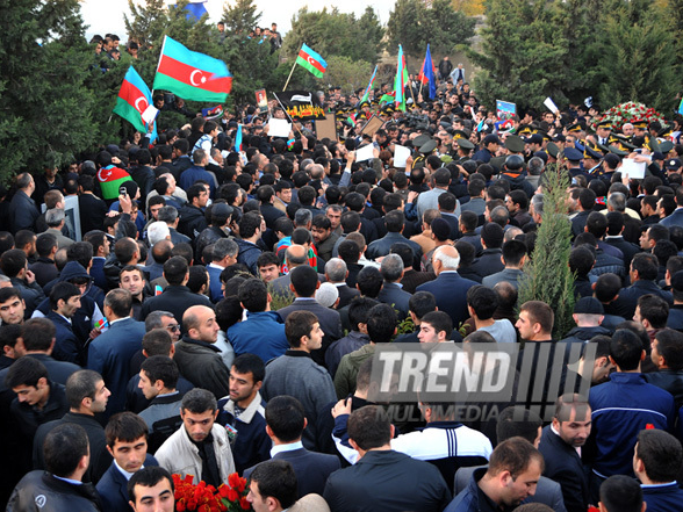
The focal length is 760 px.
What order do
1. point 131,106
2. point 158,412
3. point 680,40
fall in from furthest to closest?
point 680,40, point 131,106, point 158,412

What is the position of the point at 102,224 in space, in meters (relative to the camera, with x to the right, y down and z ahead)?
(-3.51, -0.46, 11.11)

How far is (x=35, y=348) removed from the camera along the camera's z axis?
5992 millimetres

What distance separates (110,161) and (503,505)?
9638mm

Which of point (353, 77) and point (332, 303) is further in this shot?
point (353, 77)

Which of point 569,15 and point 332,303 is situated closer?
point 332,303

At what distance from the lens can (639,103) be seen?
23.9m

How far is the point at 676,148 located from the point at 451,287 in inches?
372

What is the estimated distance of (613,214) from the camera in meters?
9.32

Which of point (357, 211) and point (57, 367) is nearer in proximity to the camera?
point (57, 367)

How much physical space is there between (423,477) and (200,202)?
6.89 meters

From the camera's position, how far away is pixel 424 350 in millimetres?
5976

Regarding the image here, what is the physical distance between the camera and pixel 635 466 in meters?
4.48

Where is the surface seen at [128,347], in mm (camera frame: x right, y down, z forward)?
(-1802, 776, 6385)

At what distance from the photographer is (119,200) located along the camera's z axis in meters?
11.3

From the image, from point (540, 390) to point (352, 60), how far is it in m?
37.5

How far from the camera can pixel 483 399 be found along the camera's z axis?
5.29m

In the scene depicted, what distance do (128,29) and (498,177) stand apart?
11304 mm

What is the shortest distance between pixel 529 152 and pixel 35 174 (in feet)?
33.1

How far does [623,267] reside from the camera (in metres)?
8.65

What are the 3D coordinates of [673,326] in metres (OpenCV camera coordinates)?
(3.01, 0.64, 6.96)

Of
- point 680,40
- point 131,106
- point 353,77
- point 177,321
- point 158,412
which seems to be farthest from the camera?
point 353,77

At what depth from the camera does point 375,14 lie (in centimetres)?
4746
